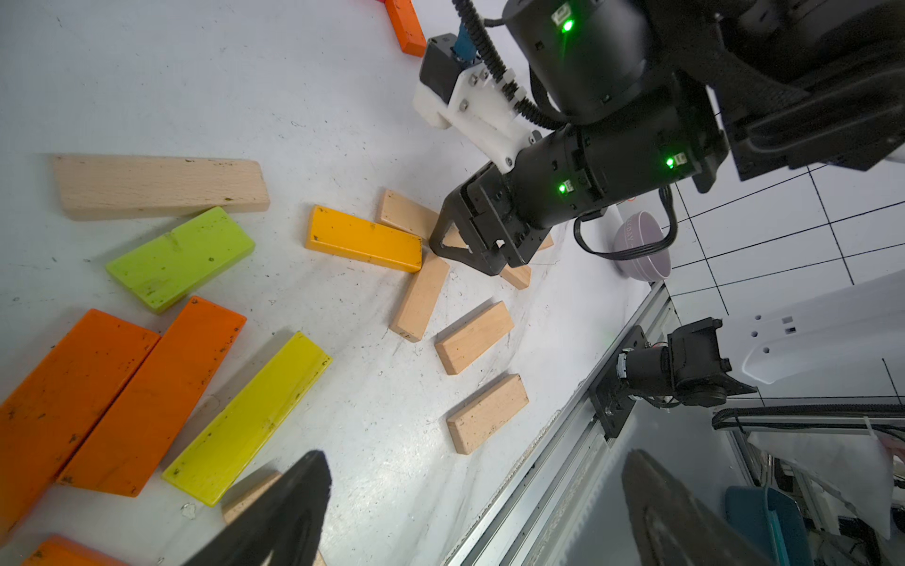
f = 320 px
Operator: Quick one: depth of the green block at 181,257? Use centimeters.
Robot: 17.7
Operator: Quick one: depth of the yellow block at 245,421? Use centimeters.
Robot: 17.7
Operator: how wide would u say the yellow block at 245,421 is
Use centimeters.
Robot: 2.9
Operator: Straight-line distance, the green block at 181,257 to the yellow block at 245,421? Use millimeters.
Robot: 93
